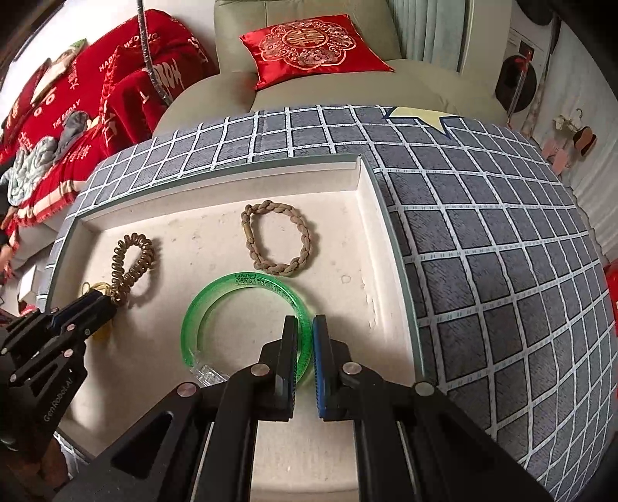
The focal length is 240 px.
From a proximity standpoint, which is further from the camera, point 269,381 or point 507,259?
point 507,259

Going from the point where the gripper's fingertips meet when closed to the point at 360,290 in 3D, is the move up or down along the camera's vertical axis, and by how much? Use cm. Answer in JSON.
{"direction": "up", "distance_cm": 2.0}

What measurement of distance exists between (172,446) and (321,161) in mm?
168

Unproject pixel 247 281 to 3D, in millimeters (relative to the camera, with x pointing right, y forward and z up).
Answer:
(-34, 142, -11)

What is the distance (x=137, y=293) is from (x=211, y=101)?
0.515 metres

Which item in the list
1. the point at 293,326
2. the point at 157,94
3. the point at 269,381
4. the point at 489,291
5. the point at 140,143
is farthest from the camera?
the point at 157,94

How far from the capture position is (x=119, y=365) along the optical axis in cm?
12.3

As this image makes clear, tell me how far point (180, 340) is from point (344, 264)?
0.364ft

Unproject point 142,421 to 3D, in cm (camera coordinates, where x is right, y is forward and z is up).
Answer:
(-4.6, 4.5, -4.5)

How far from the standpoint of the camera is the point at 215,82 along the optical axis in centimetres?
50.7

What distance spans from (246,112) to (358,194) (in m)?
0.419

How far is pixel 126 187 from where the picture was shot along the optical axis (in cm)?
22.3

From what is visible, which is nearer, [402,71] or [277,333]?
[277,333]

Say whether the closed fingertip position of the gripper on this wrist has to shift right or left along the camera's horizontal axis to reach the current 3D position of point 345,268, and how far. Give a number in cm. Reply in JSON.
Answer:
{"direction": "right", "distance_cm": 2.5}

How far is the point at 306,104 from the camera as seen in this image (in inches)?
17.52

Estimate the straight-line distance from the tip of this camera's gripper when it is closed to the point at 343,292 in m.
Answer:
0.032

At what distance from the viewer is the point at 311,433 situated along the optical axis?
0.103 metres

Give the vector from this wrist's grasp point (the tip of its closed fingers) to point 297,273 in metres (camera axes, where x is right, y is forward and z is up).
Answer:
(-0.004, 0.017, 0.031)

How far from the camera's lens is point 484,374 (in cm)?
10.5

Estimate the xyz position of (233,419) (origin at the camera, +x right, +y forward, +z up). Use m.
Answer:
(-0.018, 0.052, -0.042)

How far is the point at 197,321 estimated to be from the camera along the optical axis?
5.25 inches

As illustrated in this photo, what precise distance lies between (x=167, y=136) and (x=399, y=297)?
0.344 metres

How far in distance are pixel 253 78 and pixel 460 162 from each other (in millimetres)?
756

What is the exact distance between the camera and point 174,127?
40.9 centimetres

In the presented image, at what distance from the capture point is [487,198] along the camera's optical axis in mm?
166

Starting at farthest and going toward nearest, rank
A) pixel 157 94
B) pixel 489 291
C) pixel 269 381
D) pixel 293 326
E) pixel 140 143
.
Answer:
pixel 157 94 > pixel 140 143 > pixel 489 291 > pixel 293 326 > pixel 269 381
